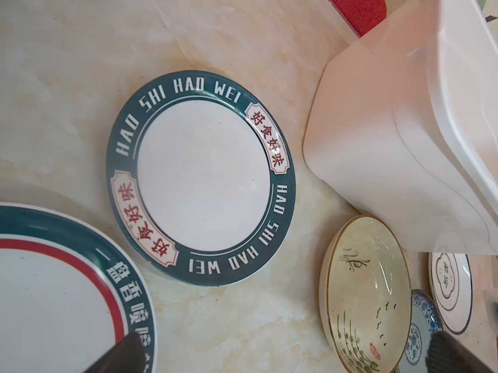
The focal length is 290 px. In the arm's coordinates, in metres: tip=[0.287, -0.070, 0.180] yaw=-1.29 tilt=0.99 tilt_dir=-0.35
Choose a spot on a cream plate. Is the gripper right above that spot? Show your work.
Cream plate: at (367, 298)
Spot straight below the gripper: (144, 302)
Offset right in the picture ~ 0.277 m
Offset up in the picture ~ -0.017 m
Picture right, in the arm's axes = (cos(yaw), sin(yaw)) = (cos(-1.29), sin(-1.29)) = (0.277, -0.961)
Picture up, in the arm's axes = (-sin(yaw), cos(yaw)) = (0.961, 0.277)
Move = offset right * picture right + offset up * picture up = 0.277 * (0.277, -0.961) + (-0.017) * (0.961, 0.277) = (0.060, -0.271) m
Goal = tip + move = (0.287, -0.070) + (0.060, -0.271) = (0.347, -0.341) m
Length of the move = sqrt(0.060**2 + (-0.271)**2) = 0.278 m
Lined up (within 0.02 m)? 0.278 >= 0.02, so no
